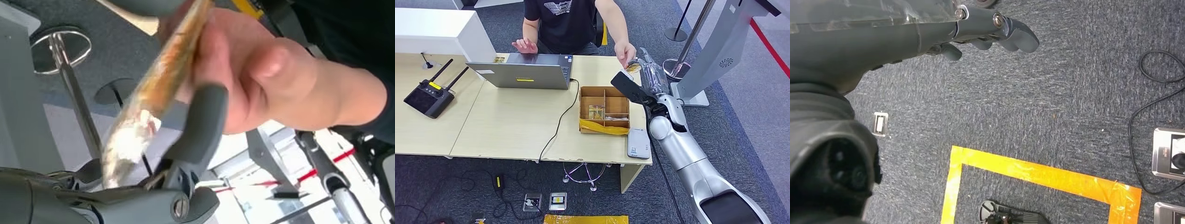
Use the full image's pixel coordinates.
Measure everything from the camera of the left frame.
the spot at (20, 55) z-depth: 1.34 meters.
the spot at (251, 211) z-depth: 6.09 meters.
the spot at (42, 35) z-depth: 1.58 meters.
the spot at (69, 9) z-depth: 1.54 meters.
